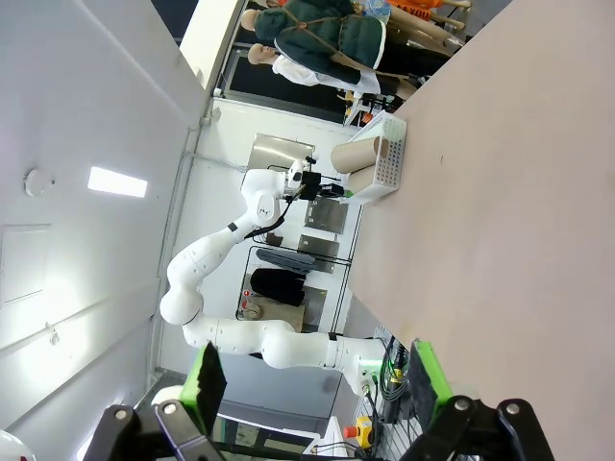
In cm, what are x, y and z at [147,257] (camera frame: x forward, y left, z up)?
(367.1, 183.9, -15.1)

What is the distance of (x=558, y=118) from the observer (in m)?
0.298

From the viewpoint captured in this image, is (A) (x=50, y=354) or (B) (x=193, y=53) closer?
(A) (x=50, y=354)

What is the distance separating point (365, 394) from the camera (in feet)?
3.186

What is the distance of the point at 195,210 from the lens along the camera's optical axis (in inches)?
170.37

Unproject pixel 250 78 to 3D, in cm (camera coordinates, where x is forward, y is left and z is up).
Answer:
(421.8, 78.9, 219.1)

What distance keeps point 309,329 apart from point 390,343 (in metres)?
3.437

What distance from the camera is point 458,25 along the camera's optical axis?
226.1 centimetres

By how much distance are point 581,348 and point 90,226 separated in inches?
110.86

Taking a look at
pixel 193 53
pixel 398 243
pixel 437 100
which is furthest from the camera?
pixel 193 53

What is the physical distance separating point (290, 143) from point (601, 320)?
432.9cm

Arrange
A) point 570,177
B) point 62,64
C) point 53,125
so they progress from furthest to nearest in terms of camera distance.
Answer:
1. point 53,125
2. point 62,64
3. point 570,177

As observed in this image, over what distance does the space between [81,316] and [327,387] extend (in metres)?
2.902

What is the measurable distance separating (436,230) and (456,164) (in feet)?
0.395

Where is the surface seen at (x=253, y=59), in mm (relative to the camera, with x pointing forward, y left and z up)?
(2343, 426, 1386)

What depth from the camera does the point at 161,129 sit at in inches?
122.98

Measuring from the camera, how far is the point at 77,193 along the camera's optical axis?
2.007 m

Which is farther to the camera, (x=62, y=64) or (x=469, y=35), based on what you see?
(x=469, y=35)

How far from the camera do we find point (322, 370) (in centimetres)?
401.5

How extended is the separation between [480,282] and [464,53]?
1.470ft

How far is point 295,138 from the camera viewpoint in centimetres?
429.7

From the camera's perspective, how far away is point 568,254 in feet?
0.883

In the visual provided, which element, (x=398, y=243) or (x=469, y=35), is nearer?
(x=398, y=243)
